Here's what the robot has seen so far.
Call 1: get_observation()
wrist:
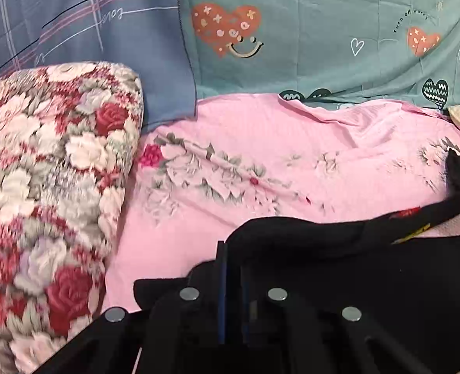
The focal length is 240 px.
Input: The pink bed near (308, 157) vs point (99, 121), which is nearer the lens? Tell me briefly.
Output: Point (99, 121) is closer.
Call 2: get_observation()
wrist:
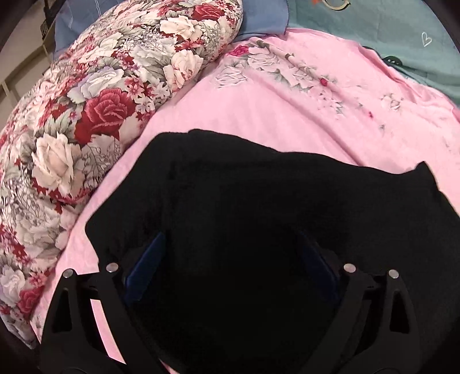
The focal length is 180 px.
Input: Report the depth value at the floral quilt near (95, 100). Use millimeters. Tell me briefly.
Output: I'd estimate 138 millimetres.
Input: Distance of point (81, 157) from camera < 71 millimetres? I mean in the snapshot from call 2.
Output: no
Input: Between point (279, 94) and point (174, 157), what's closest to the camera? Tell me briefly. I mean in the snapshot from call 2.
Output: Point (174, 157) is closer.
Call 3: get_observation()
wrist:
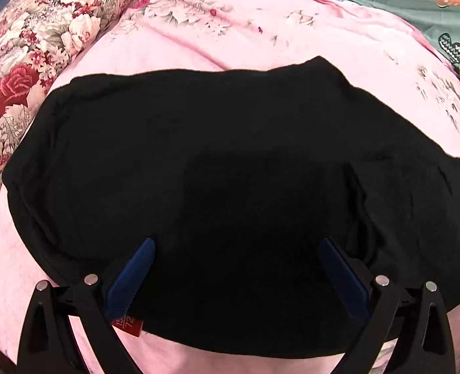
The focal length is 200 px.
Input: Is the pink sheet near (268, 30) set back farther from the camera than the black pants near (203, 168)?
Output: yes
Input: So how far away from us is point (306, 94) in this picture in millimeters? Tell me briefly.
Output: Point (306, 94) sits about 142 millimetres away.
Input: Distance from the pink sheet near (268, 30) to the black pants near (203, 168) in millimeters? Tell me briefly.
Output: Close to 224 millimetres.
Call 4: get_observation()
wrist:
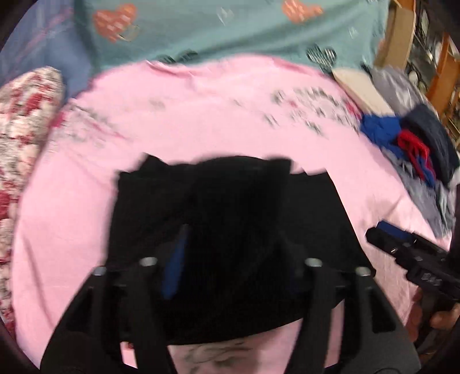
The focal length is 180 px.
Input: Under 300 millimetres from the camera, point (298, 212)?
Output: yes
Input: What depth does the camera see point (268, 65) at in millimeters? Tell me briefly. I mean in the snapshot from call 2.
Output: It's roughly 256 millimetres from the lens.
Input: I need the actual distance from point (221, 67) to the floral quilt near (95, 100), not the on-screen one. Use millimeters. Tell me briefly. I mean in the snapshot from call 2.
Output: Best guess: 222 millimetres.
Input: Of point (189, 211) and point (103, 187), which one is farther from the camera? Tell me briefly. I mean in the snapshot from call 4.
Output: It would be point (103, 187).
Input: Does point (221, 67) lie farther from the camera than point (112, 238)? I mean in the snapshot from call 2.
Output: yes
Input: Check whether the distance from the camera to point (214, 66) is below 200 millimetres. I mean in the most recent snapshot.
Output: no
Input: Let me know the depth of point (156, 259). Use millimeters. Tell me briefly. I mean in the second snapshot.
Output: Roughly 89 millimetres from the viewpoint.
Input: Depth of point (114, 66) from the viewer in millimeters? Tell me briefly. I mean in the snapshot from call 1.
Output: 373 millimetres from the camera.
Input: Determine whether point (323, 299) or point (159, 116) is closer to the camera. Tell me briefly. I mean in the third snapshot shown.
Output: Point (323, 299) is closest.
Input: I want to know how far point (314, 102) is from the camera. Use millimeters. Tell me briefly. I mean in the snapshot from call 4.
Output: It's 400 millimetres away.
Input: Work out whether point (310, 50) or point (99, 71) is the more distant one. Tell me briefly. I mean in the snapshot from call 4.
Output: Point (310, 50) is further away.
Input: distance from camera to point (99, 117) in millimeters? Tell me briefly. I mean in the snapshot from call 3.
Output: Estimated at 132 millimetres.
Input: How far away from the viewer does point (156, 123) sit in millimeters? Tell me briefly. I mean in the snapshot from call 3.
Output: Point (156, 123) sits about 129 millimetres away.
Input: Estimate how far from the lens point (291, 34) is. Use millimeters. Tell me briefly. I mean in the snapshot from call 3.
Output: It's about 205 millimetres away.
